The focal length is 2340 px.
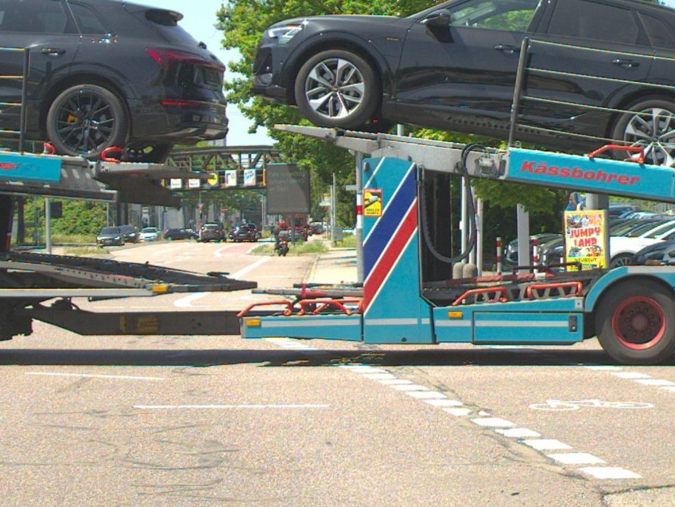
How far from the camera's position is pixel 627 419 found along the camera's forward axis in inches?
620

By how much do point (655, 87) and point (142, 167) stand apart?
15.4 ft

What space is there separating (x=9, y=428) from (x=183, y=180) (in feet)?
27.4

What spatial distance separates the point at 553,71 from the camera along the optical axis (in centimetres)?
2089

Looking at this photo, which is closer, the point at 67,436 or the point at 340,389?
the point at 67,436

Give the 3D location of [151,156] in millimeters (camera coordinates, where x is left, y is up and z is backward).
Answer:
(1698, 876, -21431)

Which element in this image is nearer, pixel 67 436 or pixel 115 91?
pixel 67 436

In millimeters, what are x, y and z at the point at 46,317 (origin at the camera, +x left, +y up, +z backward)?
(2752, -600, -22162)

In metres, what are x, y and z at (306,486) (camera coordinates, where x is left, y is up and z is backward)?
(0.16, -1.21, -12.28)

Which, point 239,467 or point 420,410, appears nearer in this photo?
point 239,467

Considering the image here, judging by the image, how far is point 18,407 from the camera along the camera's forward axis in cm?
1689

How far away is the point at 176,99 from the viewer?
21.5 m

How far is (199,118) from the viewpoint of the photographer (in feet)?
70.6

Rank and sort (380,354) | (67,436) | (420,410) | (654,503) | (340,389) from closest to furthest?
(654,503) → (67,436) → (420,410) → (340,389) → (380,354)

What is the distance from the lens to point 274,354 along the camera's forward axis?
74.9ft

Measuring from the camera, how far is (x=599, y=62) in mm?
20729

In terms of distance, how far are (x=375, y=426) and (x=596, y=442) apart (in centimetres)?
168

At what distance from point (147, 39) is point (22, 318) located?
9.38ft

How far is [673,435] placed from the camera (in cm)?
1472

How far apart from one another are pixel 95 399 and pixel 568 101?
18.2 feet

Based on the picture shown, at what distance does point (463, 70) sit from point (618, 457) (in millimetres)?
7982

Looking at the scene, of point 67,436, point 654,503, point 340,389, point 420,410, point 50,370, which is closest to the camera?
point 654,503

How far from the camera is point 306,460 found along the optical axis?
1349 cm
